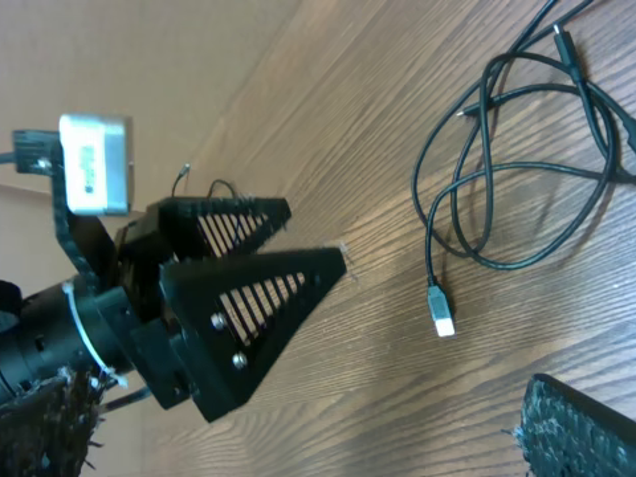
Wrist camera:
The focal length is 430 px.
When the point at (x=481, y=178) and the point at (x=20, y=145) are compared by distance to the camera, the closer is the point at (x=20, y=145).
Going straight from the point at (x=186, y=127) to the point at (x=416, y=211) covers 0.605 m.
The point at (x=584, y=106) has a depth from the camera of 0.279 m.
The distance between the lens and the point at (x=186, y=127) is 0.844 m.
